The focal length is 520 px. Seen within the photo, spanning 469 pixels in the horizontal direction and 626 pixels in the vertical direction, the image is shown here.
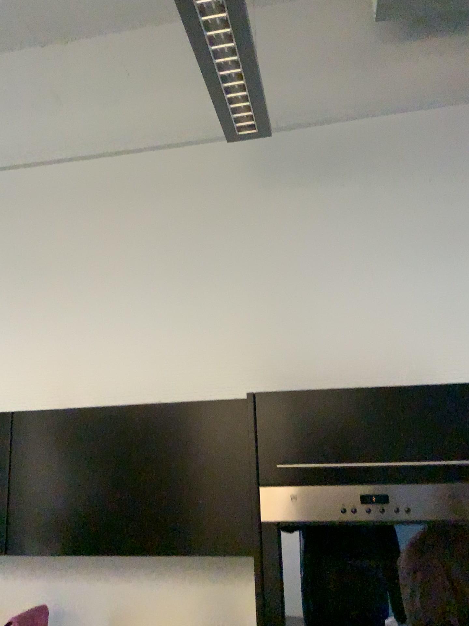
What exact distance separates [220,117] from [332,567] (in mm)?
1271

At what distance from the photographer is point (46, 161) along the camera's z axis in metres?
2.32

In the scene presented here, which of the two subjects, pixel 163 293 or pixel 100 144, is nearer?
pixel 163 293

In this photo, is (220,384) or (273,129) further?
(273,129)

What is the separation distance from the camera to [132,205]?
7.22ft

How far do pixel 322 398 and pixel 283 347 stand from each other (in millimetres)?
658

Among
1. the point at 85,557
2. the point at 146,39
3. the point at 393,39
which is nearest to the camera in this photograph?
the point at 85,557

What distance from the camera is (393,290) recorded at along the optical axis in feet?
6.31

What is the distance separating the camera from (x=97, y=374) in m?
2.07

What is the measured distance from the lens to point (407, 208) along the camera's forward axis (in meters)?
1.98

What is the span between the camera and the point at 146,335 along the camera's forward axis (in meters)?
2.06

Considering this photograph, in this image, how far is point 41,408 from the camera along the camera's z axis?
2064 millimetres

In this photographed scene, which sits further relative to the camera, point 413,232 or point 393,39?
point 393,39

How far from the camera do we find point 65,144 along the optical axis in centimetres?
231

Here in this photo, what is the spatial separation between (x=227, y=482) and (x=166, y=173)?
129 centimetres

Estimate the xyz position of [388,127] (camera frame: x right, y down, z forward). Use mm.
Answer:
(612, -707, 2061)

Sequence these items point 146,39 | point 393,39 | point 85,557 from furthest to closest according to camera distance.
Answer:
point 146,39
point 393,39
point 85,557

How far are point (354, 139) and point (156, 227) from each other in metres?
0.87

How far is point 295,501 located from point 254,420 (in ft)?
0.96

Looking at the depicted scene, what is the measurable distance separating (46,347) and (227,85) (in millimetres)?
1288

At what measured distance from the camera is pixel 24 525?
5.40 feet

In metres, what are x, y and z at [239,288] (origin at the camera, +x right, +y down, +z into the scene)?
(0.02, -0.07, 2.04)

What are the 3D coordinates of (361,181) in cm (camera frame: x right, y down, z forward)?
(50, -49, 204)
